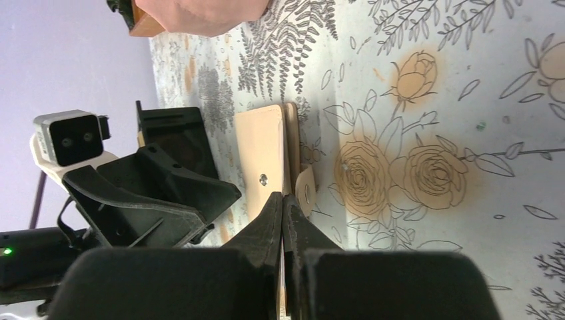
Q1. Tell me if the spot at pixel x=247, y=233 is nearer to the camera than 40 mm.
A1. no

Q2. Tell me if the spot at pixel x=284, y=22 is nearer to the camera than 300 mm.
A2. yes

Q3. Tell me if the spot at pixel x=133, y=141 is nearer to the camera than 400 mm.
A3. no

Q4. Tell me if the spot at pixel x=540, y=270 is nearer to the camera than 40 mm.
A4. no

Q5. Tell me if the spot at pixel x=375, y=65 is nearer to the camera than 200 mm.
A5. yes

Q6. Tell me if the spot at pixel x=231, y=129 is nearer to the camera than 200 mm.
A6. no

